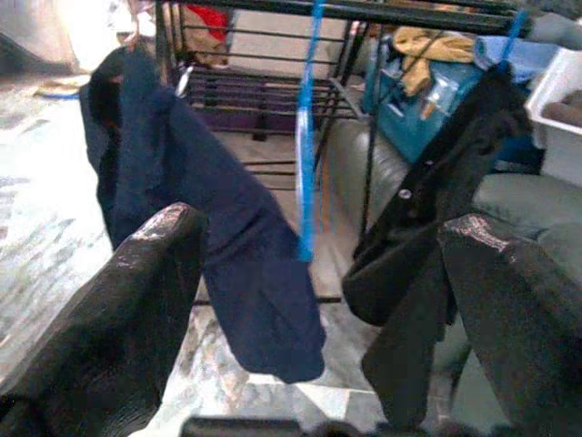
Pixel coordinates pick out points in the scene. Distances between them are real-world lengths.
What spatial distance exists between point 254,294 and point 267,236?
0.076m

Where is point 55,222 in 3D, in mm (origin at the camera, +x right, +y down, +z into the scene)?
(-800, 29, 1270)

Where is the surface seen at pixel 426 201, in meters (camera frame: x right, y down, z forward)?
(0.176, -0.016, 0.475)

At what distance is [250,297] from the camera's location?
391 millimetres

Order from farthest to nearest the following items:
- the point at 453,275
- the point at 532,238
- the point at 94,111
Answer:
1. the point at 532,238
2. the point at 94,111
3. the point at 453,275

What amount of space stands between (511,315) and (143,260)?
0.237 ft

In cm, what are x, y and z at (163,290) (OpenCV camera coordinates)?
(-2.5, 1.5, 7.3)

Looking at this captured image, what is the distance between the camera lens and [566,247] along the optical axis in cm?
53.6

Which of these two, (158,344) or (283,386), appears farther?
(283,386)

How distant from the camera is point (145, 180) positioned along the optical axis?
1.225ft

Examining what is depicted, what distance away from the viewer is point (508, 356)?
0.246 ft

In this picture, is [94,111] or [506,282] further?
[94,111]

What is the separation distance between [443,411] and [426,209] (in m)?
0.621

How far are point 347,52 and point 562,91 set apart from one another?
0.661m

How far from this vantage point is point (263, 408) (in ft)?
2.723

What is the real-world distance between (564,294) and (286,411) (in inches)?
34.64

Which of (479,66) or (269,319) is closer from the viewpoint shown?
(269,319)

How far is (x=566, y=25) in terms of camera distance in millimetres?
375

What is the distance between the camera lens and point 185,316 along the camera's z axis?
0.283ft

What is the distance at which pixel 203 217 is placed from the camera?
0.097 meters

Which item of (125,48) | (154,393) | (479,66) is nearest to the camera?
(154,393)

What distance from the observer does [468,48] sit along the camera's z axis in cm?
87.0

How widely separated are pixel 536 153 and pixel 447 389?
56.8cm
